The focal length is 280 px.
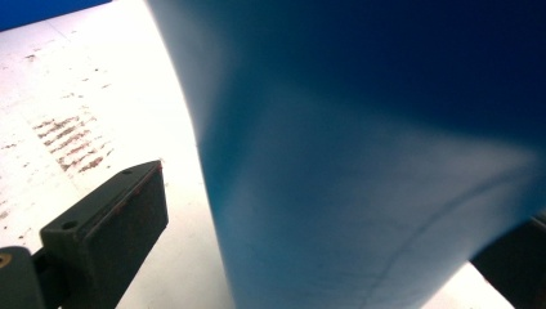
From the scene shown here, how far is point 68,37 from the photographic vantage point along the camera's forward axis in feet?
1.02

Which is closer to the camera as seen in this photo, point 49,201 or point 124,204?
point 124,204

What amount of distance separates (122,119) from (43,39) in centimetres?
18.3

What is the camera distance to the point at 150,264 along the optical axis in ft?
0.50

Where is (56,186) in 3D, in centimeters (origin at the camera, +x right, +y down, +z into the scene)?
(-14.4, 2.1, 18.4)

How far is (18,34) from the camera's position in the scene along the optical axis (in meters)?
0.31

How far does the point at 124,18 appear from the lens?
349 millimetres

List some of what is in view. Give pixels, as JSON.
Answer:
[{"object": "bottle", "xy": [386, 160]}]

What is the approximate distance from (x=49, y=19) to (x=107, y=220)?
1.318 feet

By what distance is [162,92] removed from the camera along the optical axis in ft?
0.83

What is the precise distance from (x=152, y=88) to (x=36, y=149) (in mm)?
101

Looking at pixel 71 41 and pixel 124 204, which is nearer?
pixel 124 204

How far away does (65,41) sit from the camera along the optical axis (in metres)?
0.31

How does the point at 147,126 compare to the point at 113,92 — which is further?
the point at 113,92

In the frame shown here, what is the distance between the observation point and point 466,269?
15.8 cm

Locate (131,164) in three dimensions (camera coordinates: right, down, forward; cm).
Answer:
(-10.0, 0.7, 19.8)

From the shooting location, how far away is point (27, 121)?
22.2 centimetres

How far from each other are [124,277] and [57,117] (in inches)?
8.55
